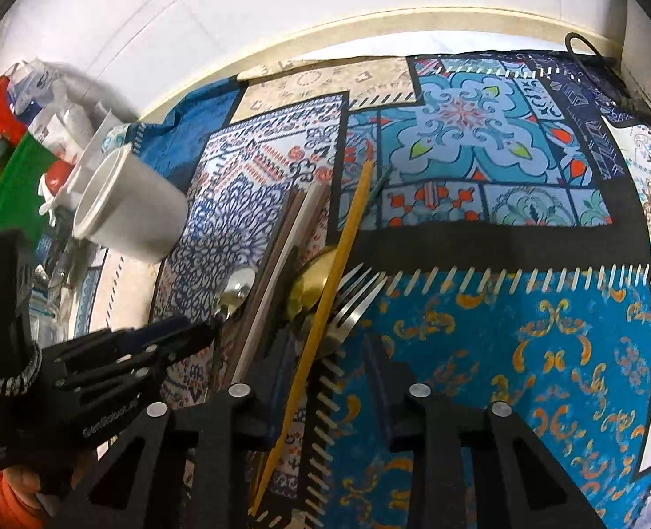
Q: How do the spot at pixel 128,315 and the silver fork at 355,297 compare, which is closer to the camera?
A: the silver fork at 355,297
Q: What's the distance to the spot at pixel 215,165 from the camera position? Give it in cm. Roughly is fine.
A: 26 cm
Q: The spot at pixel 106,208 and the spot at pixel 171,165: which one is nearer to the camera?
A: the spot at pixel 106,208
